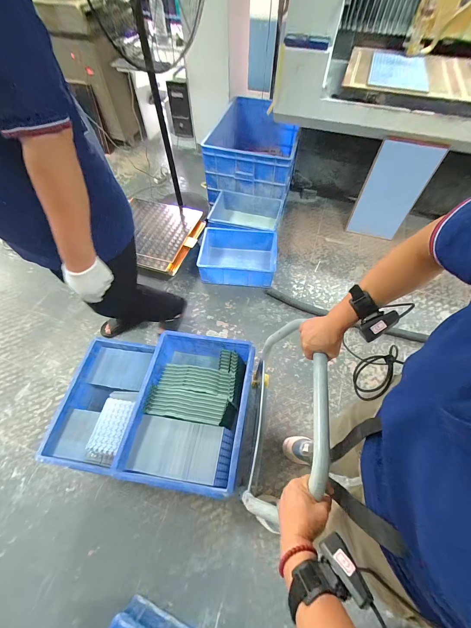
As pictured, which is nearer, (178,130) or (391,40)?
(391,40)

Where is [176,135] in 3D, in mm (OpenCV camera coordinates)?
(-554, -1674, 2380)

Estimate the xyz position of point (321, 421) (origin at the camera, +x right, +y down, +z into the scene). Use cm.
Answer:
(15.9, 19.9, 46.9)

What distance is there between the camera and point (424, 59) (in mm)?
1619

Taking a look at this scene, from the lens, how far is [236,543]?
101.5 centimetres

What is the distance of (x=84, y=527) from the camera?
1027 millimetres

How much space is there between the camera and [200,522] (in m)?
1.038

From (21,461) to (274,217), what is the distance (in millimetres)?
2093

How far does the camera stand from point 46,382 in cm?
133.2

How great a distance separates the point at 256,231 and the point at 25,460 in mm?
1758

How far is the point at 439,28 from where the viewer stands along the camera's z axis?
1.629 meters

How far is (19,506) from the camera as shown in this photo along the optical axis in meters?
1.069

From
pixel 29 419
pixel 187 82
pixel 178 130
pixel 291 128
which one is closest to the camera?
pixel 29 419

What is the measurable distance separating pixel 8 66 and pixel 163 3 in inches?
62.38

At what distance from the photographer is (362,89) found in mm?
1502

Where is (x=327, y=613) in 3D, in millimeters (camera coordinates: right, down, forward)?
(104, 339, 287)

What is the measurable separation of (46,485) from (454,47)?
10.872ft

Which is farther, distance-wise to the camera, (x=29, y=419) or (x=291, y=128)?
(x=291, y=128)

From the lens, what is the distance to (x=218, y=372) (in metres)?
0.902

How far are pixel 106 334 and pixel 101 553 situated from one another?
97.0cm

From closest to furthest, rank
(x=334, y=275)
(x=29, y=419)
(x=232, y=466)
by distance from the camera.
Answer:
(x=232, y=466), (x=29, y=419), (x=334, y=275)

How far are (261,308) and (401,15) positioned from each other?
83.44 inches

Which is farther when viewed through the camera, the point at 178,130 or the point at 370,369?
the point at 178,130
